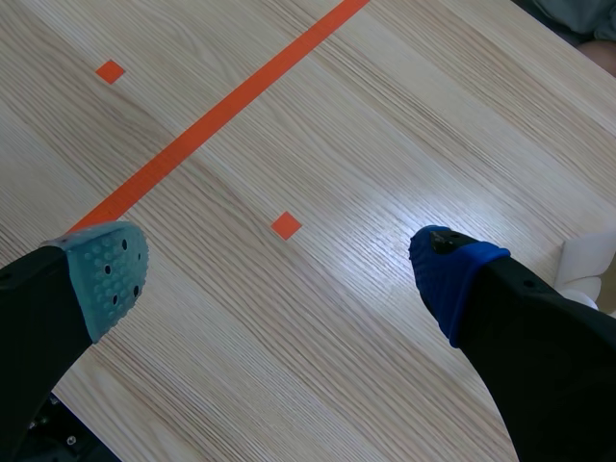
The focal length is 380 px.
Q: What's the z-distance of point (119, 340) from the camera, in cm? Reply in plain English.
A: Point (119, 340) lies at roughly 28.4 cm from the camera.
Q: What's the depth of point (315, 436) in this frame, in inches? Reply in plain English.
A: The range from the camera to point (315, 436) is 11.2 in.
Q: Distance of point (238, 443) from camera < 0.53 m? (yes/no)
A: yes
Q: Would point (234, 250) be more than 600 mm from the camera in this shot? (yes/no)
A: no
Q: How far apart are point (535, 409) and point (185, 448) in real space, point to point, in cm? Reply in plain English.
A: Measured in 3D, the distance from point (535, 409) to point (185, 448) is 27.0 cm.
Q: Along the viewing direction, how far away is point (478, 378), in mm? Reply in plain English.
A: In camera coordinates, point (478, 378) has a depth of 315 mm.
